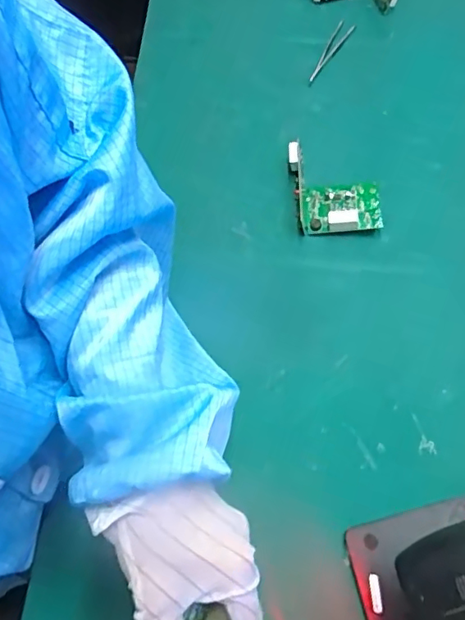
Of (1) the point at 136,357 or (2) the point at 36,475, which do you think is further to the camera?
(2) the point at 36,475

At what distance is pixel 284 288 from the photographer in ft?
1.807

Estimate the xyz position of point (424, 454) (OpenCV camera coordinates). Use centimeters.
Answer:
(16.9, 12.2, 48.8)

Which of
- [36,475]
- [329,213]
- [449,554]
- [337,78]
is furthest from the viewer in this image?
[337,78]

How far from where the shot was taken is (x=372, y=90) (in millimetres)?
632

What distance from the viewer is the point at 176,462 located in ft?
0.976

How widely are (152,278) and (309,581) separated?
28.7 centimetres

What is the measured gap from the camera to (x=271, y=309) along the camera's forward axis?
54.4cm

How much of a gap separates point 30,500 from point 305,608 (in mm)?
229

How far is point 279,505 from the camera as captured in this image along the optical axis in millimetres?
485

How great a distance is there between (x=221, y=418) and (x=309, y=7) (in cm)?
57.0

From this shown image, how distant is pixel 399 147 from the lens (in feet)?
1.957

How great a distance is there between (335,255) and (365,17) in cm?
33.3

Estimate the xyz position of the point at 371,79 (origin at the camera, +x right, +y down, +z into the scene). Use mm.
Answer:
(171, -281, 639)

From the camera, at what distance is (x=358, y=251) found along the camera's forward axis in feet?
1.827

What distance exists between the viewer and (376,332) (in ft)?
1.740

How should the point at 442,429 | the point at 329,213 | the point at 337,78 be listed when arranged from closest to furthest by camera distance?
the point at 442,429 < the point at 329,213 < the point at 337,78

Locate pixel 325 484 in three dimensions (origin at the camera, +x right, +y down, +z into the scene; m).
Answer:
(0.082, 0.145, 0.485)

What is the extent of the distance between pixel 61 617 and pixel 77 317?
258mm

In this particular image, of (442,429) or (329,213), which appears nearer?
(442,429)

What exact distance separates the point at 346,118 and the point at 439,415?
33.8 cm

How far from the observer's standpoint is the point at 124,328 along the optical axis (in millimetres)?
331

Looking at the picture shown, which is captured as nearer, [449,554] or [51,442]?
[449,554]
